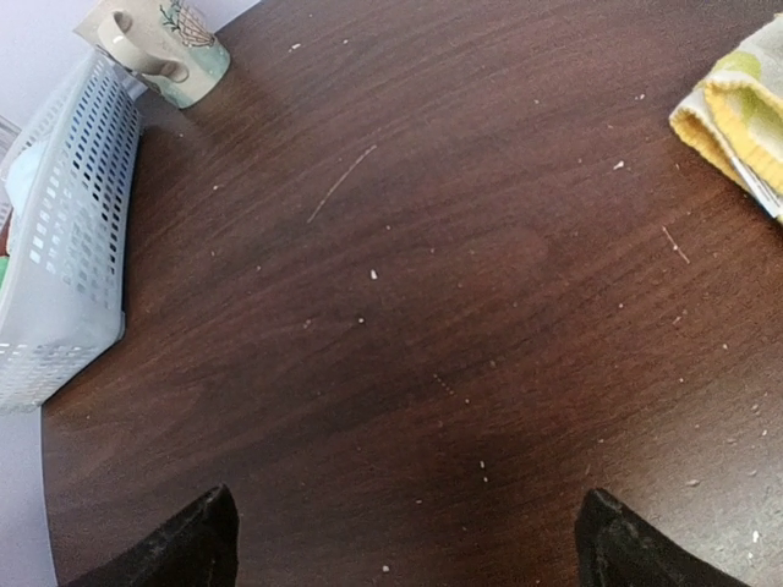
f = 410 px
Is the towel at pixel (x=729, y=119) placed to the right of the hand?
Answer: yes
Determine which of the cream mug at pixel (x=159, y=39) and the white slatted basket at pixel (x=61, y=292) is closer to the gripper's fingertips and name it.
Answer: the white slatted basket
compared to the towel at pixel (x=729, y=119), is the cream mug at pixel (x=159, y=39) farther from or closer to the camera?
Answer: farther
